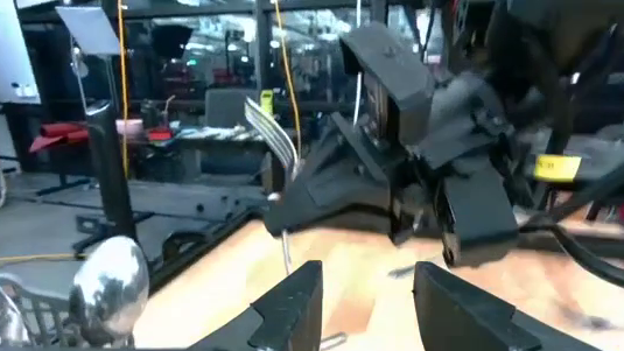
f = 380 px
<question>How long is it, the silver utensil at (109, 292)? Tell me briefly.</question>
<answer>Looks like 2.4 inches.</answer>
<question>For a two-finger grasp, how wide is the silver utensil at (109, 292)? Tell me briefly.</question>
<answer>Something like 1.6 inches.</answer>
